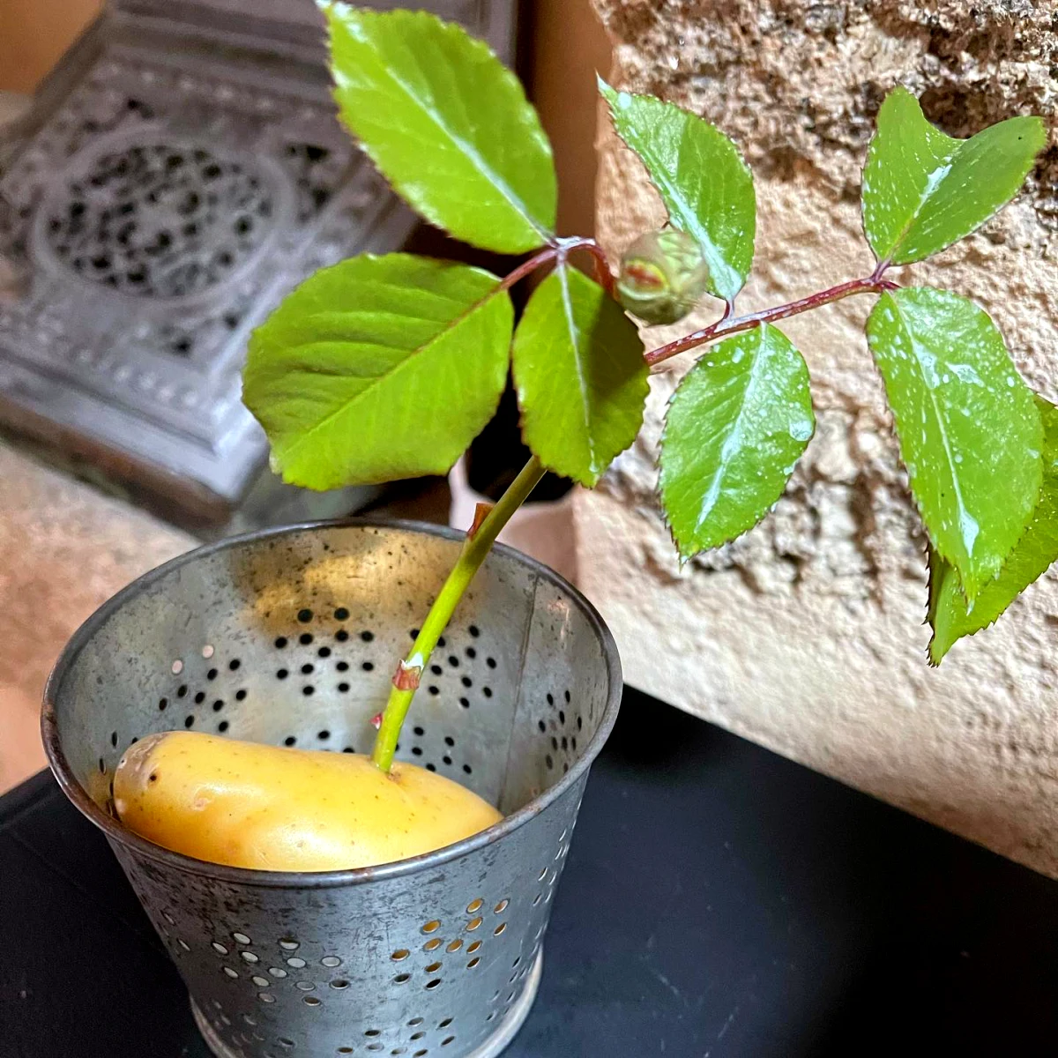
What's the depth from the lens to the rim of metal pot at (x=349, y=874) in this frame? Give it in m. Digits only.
0.281
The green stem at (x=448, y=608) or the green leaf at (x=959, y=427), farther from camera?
green stem
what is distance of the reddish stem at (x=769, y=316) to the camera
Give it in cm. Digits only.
27.6
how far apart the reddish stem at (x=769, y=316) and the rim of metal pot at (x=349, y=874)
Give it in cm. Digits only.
13.7
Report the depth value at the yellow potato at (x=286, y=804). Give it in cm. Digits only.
32.5
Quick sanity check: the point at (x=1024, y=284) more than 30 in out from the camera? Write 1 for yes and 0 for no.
0
